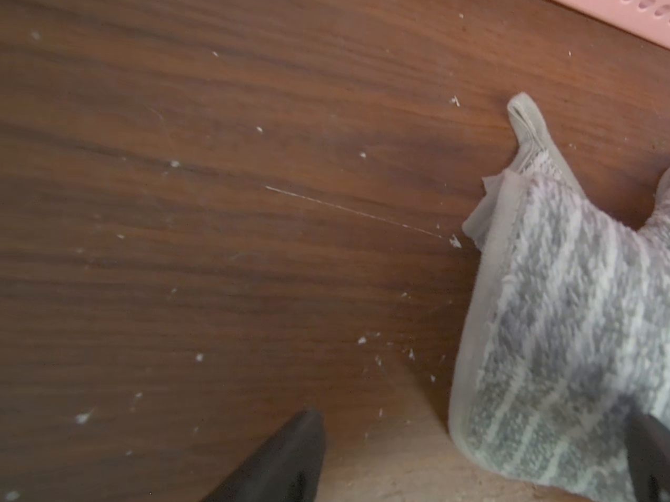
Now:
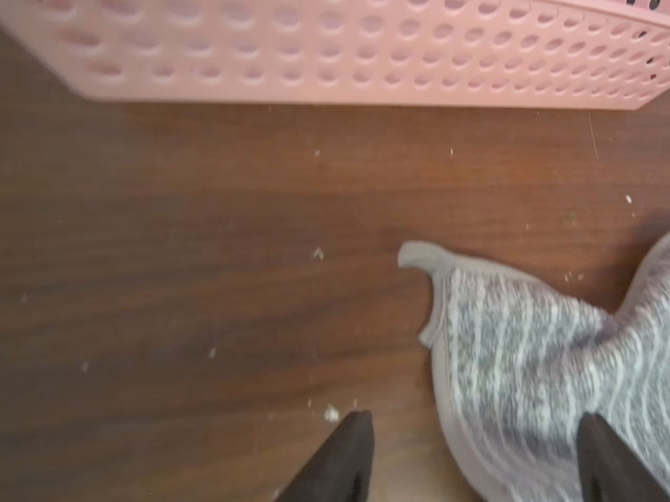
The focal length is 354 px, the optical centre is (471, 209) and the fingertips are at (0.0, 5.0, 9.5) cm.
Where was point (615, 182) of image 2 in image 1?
out of view
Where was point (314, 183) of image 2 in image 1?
[457, 40]
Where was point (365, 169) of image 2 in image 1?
[499, 42]
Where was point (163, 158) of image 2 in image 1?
out of view
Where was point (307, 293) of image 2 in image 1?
[443, 132]
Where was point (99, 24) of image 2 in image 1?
out of view
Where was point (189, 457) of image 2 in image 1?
[337, 236]
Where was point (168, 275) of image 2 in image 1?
[333, 76]
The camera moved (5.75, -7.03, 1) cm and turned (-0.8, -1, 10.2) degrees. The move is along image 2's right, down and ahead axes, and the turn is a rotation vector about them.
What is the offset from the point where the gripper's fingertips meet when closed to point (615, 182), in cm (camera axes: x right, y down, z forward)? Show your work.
Same point in image 1: out of view, so can't triangulate
Depth by eye: about 23.9 cm
Right of the camera = (x - centre x) * depth / focal length = (615 - 471) * 23.9 / 354 = 9.7 cm
Down from the camera = (y - centre y) * depth / focal length = (182 - 209) * 23.9 / 354 = -1.8 cm
From the fingertips = (right, down, depth) - fingertips = (9.7, -1.8, 23.9) - (0.0, 5.0, 9.5) = (9.7, -6.8, 14.4) cm
Between the fingers? no
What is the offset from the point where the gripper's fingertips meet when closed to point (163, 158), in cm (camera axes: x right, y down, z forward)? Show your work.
Same point in image 1: out of view, so can't triangulate
Depth by eye: about 15.4 cm
Right of the camera = (x - centre x) * depth / focal length = (163 - 471) * 15.4 / 354 = -13.4 cm
Down from the camera = (y - centre y) * depth / focal length = (158 - 209) * 15.4 / 354 = -2.2 cm
From the fingertips = (right, down, depth) - fingertips = (-13.4, -2.2, 15.4) - (0.0, 5.0, 9.5) = (-13.4, -7.2, 5.9) cm
Between the fingers? no
